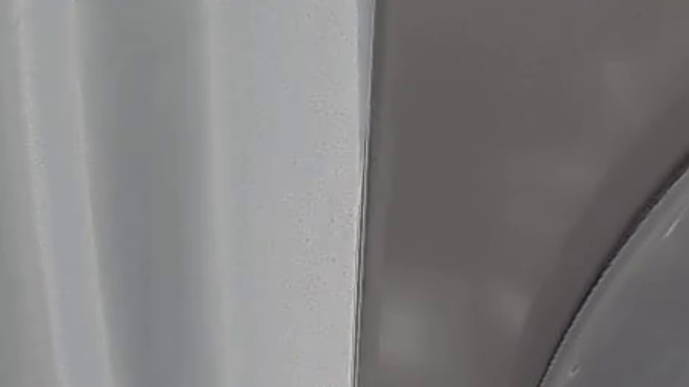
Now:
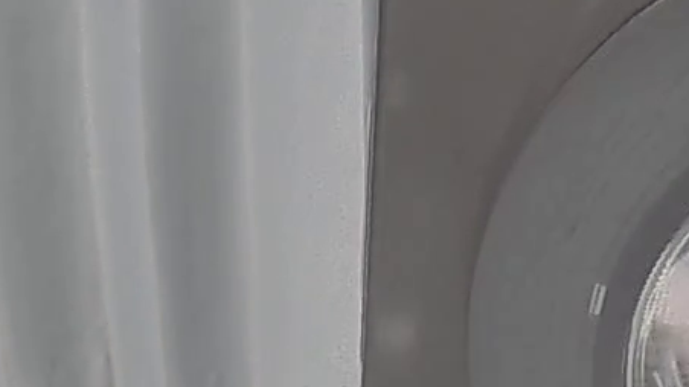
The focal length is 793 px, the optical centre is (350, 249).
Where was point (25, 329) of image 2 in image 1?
out of view
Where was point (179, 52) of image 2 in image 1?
[133, 79]
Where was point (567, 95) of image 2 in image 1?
[671, 202]
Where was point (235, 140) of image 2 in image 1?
[204, 182]
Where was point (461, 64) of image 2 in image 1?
[500, 145]
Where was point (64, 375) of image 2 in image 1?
out of view
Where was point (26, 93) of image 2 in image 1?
out of view
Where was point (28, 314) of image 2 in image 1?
out of view
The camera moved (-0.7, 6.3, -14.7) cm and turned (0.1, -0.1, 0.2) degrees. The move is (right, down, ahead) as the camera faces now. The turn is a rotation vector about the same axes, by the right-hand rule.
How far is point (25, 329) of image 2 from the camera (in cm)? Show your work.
Same point in image 1: out of view, so can't triangulate
Depth ~ 96.1 cm
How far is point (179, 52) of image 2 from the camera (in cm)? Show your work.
Same point in image 1: (133, 79)
Lens distortion: small
Without the rotation = (133, 79) rotated by (-0.1, 0.1, -0.2) degrees = (134, 81)
Shift in x = 134 - 179 = -45 px
Pixels from centre = 134 - 350 = -216 px
Depth = (focal length * move right - pixels from centre * move ahead) / shift = (793 * (-0.7) - (-216) * (-14.7)) / (-45) = (-555.1 - 3175.2) / (-45) = -3730.3 / (-45) = 82.9 cm
